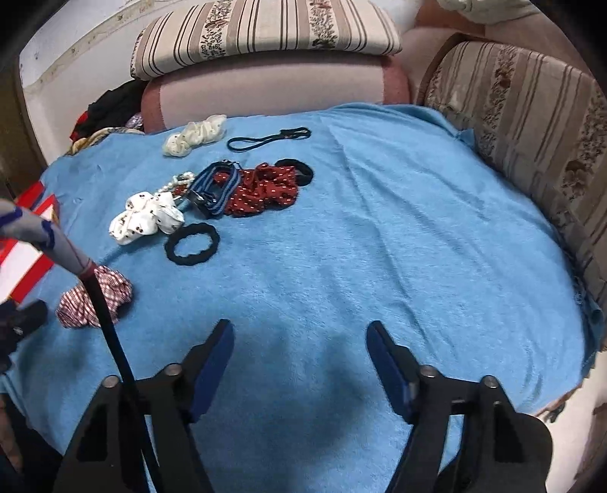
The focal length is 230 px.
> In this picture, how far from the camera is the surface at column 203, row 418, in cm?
Approximately 11.9 cm.
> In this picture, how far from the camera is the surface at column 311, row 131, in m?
Approximately 0.381 m.
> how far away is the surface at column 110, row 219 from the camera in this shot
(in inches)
Approximately 9.8 in.
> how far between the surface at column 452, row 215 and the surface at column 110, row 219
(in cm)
Approximately 45.5 cm.
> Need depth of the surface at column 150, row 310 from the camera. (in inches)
Approximately 6.6 in.
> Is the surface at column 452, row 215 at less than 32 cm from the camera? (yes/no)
Yes.
